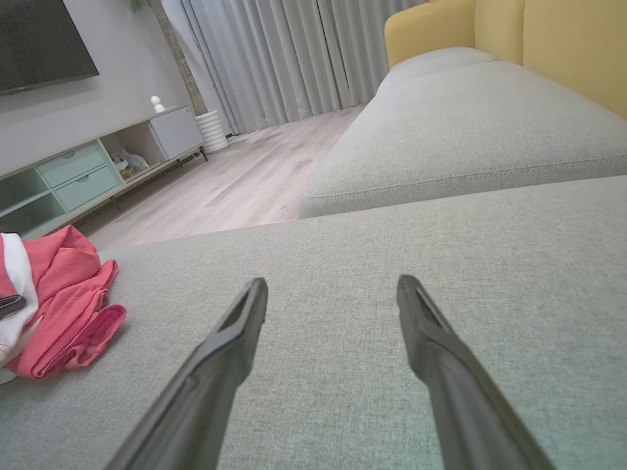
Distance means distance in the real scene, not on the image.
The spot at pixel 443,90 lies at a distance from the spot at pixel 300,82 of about 293.7 centimetres.
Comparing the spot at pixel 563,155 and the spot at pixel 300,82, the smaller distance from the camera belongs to the spot at pixel 563,155.
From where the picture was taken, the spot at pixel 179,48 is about 308.5 centimetres away.
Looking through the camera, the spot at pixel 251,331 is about 9.5 centimetres away.
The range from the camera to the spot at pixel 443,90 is 88.4 centimetres.
